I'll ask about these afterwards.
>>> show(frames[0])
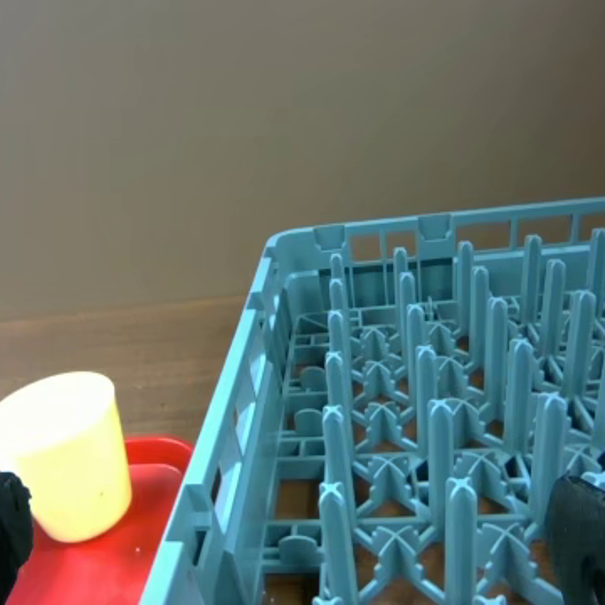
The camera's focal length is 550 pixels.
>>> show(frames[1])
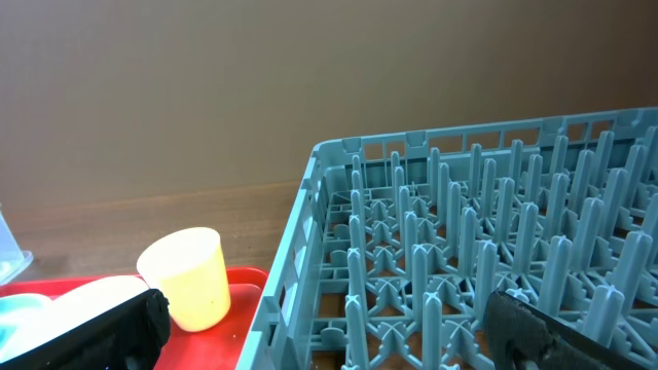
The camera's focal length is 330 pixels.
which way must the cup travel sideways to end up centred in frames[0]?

Right.

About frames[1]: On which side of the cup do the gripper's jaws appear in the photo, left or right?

Right.

